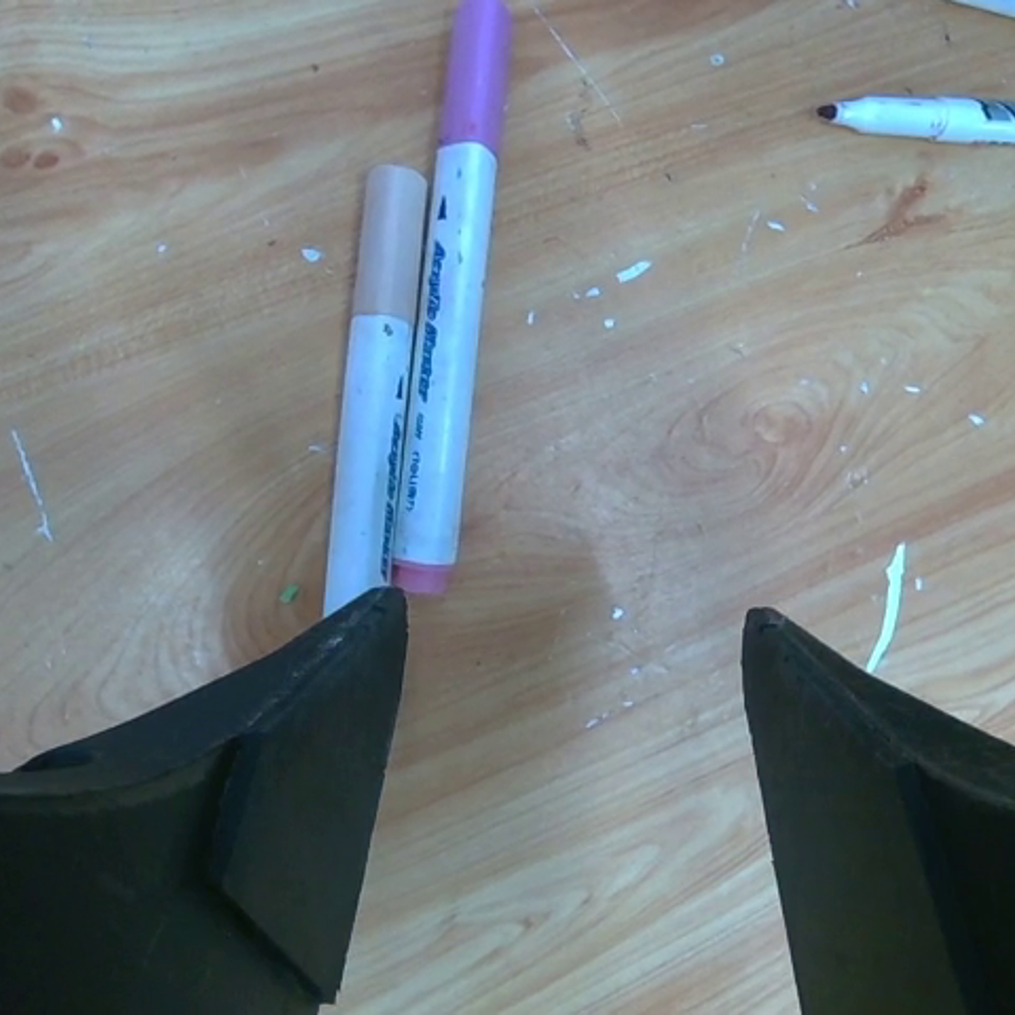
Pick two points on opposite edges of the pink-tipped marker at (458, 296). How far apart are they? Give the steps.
True span ≈ 1.2 cm
Edge pixels: (422, 293), (483, 299)
Apparent span = √((483 − 422)² + (299 − 293)²) = 61 px
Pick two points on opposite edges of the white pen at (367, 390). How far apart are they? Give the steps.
True span ≈ 1.2 cm
Edge pixels: (344, 388), (405, 394)
Apparent span = √((405 − 344)² + (394 − 388)²) = 61 px
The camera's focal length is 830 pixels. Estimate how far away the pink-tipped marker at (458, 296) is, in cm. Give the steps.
Distance from the camera = focal length × true span ÷ apparent span = 830 × 1.2 ÷ 61 = 16.3 cm
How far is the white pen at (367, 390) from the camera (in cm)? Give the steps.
Distance from the camera = focal length × true span ÷ apparent span = 830 × 1.2 ÷ 61 = 16.3 cm
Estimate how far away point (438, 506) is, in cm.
17.0
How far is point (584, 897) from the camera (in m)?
0.195
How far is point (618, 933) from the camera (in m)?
0.198
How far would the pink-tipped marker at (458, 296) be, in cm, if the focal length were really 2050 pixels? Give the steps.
Distance from the camera = focal length × true span ÷ apparent span = 2050 × 1.2 ÷ 61 = 40.3 cm
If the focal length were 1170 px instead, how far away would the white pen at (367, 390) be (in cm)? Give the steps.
Distance from the camera = focal length × true span ÷ apparent span = 1170 × 1.2 ÷ 61 = 23.0 cm
